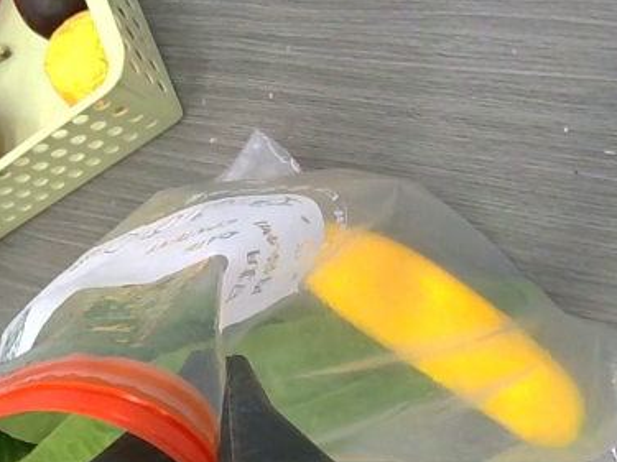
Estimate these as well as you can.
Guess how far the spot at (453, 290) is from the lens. About 31.5 cm.
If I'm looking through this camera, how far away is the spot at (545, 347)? About 30.9 cm.
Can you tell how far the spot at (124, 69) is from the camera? About 31.3 cm.
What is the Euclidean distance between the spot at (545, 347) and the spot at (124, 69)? About 23.9 cm.
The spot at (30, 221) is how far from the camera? About 42.2 cm.
